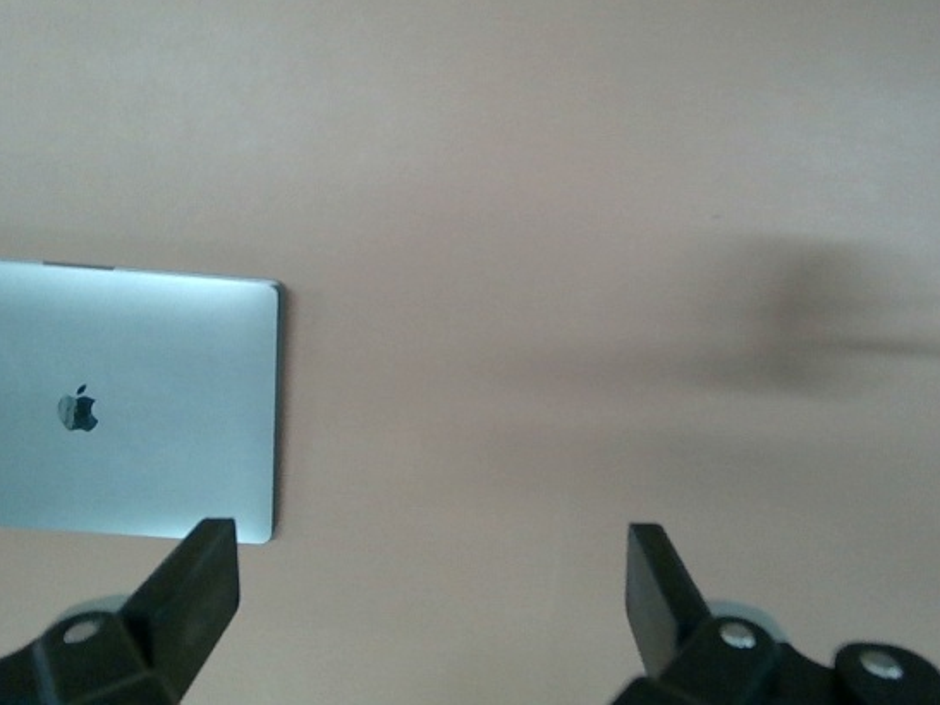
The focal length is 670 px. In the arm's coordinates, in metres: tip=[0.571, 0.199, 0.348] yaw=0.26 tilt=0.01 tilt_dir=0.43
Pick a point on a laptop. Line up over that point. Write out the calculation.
Laptop: pixel (105, 396)
Going straight down, the gripper lands at: (458, 319)
Offset right in the image ≈ -0.273 m
Offset up in the image ≈ -0.054 m
Image right, in the arm's axes = (cos(yaw), sin(yaw)) = (cos(0.26), sin(0.26)) = (0.966, 0.257)
Image up, in the arm's axes = (-sin(yaw), cos(yaw)) = (-0.257, 0.966)
Move = offset right * image right + offset up * image up = -0.273 * (0.966, 0.257) + (-0.054) * (-0.257, 0.966) = (-0.250, -0.122) m
Target = tip + move = (0.571, 0.199) + (-0.250, -0.122) = (0.321, 0.077) m
Length of the move = sqrt((-0.250)^2 + (-0.122)^2) = 0.278 m
Lined up to begin with (within 0.02 m)? 0.278 >= 0.02, so no
